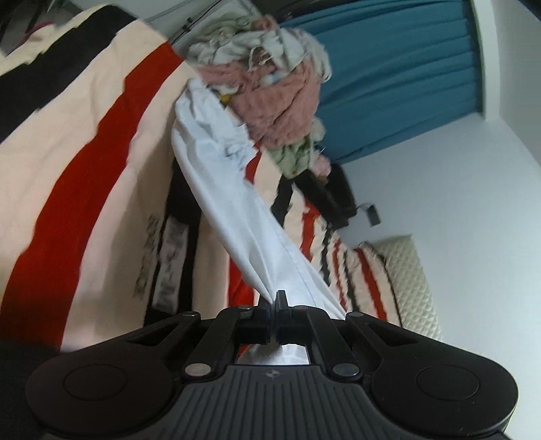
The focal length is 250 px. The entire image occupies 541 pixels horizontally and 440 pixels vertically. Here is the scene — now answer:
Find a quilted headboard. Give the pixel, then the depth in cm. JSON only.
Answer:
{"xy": [409, 287], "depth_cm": 145.2}

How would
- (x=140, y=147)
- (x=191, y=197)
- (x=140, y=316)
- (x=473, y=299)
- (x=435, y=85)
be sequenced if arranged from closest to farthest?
(x=140, y=316) < (x=140, y=147) < (x=191, y=197) < (x=473, y=299) < (x=435, y=85)

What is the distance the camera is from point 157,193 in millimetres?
395

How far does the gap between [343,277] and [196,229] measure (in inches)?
41.56

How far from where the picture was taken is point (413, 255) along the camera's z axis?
1.545 metres

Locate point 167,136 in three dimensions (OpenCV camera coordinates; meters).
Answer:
(-0.215, -0.204, 0.453)

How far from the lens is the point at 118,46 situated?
1.113 ft

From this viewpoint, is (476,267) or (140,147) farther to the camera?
(476,267)

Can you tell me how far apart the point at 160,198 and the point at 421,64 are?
2.112 meters

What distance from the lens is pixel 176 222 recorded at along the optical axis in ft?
1.358

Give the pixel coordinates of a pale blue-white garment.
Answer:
(233, 202)

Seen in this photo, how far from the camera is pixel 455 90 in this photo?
1509 mm

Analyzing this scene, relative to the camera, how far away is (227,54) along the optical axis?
3.377 feet

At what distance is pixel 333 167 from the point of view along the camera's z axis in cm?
221.5

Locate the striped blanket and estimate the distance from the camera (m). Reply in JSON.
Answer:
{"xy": [78, 175], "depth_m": 0.267}

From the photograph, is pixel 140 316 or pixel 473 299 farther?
pixel 473 299

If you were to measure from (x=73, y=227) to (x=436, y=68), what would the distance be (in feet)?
7.750

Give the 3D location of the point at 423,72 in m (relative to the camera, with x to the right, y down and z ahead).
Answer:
(1.218, -1.319, 1.430)

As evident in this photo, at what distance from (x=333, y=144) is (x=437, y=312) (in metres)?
1.635

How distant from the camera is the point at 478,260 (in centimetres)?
130.3
